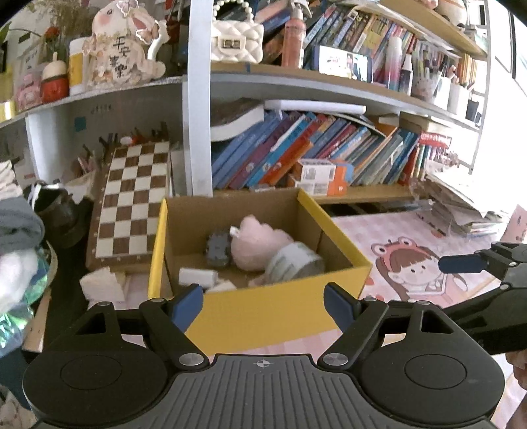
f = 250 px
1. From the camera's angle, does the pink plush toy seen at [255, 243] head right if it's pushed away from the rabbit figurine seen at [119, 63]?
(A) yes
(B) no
A
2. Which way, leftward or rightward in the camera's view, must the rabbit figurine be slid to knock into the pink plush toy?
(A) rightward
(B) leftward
A
